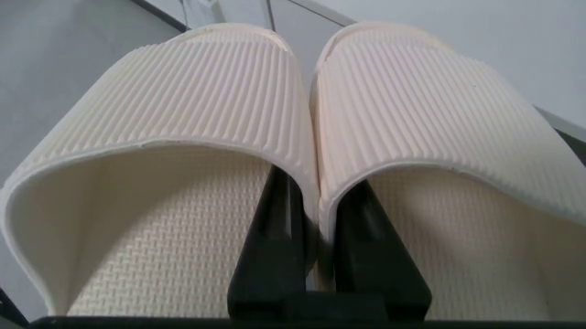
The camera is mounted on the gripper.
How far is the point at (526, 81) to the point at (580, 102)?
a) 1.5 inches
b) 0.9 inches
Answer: a
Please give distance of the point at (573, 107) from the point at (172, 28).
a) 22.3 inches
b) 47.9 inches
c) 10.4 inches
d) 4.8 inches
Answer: b
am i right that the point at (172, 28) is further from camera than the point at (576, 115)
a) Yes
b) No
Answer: a
